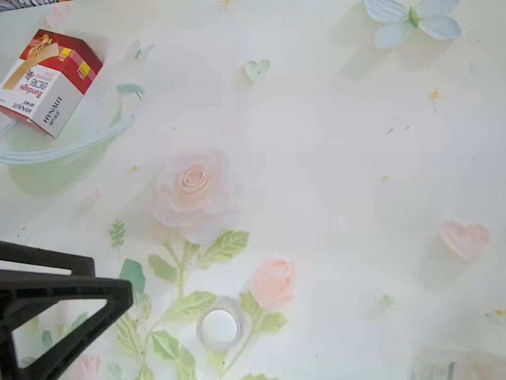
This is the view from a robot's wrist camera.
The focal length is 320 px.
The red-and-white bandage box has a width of 108 millimetres.
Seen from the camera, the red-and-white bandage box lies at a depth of 454 millimetres.
